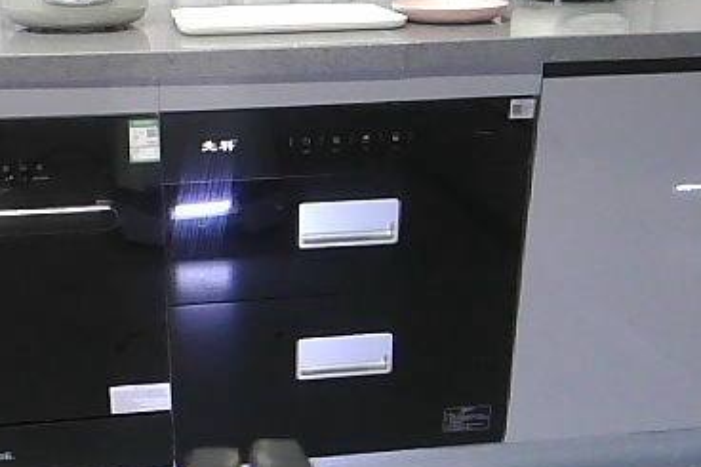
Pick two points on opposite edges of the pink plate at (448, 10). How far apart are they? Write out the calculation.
Actual span: about 17.5 cm
Endpoints: (397, 10), (503, 10)
Span in the image = 503 - 397 = 106 px
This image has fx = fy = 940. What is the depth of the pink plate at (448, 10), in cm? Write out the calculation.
Depth = focal length * actual span / span in the image = 940 * 17.5 / 106 = 155.2 cm
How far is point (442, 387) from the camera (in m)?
1.62
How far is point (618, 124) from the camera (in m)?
1.49
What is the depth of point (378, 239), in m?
1.52
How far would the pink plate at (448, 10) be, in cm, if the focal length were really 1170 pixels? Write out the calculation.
Depth = focal length * actual span / span in the image = 1170 * 17.5 / 106 = 193.2 cm
